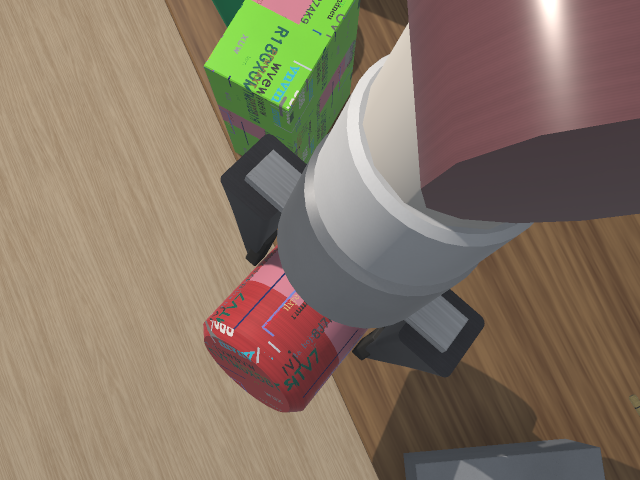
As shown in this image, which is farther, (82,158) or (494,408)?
(82,158)

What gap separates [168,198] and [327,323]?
1.12 m

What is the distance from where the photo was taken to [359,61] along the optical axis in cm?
62.5

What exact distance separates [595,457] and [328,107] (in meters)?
0.32

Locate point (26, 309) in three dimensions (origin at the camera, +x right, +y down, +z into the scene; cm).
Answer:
(-58.6, 13.9, 140.2)

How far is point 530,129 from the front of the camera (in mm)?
126

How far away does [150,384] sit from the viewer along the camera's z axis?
1.37 m

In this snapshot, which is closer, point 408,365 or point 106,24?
point 408,365

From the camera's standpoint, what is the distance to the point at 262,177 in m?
0.33

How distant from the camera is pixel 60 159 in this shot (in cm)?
146.1

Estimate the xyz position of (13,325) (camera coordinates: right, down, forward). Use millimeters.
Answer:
(-609, 170, 1395)

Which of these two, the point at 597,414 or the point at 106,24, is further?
the point at 106,24

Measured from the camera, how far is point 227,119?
20.66 inches

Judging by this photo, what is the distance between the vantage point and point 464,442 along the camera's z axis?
1.845 feet

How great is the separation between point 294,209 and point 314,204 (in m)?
0.02

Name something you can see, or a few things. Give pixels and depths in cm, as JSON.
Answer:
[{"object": "box", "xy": [284, 71], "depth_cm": 43.9}]

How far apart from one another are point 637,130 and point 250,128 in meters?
0.41

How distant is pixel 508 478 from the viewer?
48.8cm
